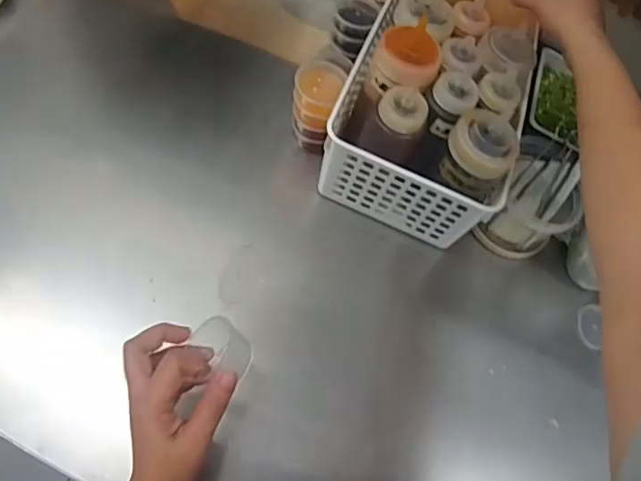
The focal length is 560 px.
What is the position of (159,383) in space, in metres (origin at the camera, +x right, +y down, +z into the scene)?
(-0.107, 0.095, 0.350)

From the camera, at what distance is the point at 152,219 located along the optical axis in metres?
0.517

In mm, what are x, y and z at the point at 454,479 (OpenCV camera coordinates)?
(128, 223, 477)

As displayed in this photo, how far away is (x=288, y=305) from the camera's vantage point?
50.8 cm

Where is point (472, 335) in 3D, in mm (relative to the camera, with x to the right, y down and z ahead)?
(157, 97, 551)

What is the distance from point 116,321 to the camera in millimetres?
464

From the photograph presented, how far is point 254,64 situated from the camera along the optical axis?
0.628 m

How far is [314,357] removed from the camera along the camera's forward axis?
19.66 inches

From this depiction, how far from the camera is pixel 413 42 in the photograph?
0.457 metres

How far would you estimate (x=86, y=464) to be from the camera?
410 mm

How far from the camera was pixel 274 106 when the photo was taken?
60.1 centimetres

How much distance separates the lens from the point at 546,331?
568 millimetres
